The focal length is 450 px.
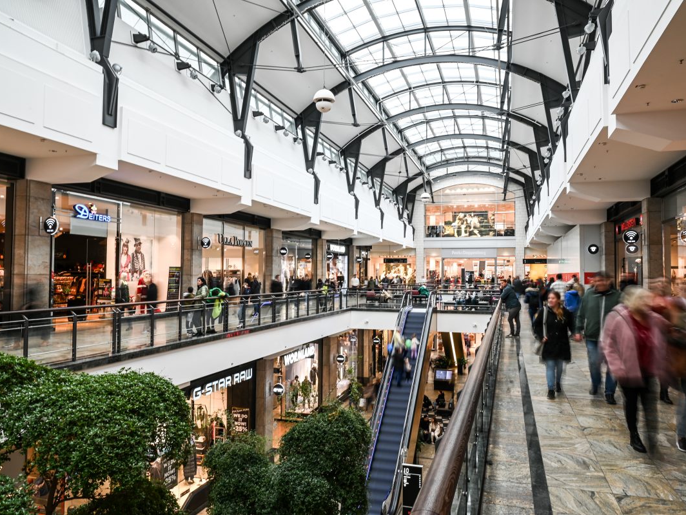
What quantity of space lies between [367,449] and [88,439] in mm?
6605

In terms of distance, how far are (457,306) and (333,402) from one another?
11120 mm

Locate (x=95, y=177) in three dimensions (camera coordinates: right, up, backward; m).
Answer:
(-5.59, 1.80, -10.21)

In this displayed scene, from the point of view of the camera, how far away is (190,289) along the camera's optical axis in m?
14.1

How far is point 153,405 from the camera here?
440 centimetres

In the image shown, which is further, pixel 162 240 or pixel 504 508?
pixel 162 240

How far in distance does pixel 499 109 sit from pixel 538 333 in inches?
742

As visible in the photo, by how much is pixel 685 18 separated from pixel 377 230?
86.6ft

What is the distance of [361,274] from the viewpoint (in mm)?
35522

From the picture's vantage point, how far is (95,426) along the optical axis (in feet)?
13.0

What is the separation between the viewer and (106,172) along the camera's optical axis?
10.1 meters

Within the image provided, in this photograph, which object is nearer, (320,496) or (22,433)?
(22,433)

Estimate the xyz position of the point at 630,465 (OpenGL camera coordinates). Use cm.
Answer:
(218, -158, -341)

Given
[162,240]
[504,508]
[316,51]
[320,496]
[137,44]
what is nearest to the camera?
[504,508]

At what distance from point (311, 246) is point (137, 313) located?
17.0 m

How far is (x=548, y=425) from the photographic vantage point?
14.4 ft

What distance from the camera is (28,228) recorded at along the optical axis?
9.84 metres

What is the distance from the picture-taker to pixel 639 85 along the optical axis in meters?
5.34

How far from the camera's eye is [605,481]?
314 centimetres

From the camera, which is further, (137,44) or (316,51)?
(316,51)

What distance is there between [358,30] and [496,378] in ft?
51.4

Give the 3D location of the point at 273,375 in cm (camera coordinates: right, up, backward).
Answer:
(-232, -397, -1513)

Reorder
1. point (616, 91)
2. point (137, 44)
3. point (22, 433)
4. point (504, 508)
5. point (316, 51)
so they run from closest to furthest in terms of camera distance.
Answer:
point (504, 508)
point (22, 433)
point (616, 91)
point (137, 44)
point (316, 51)
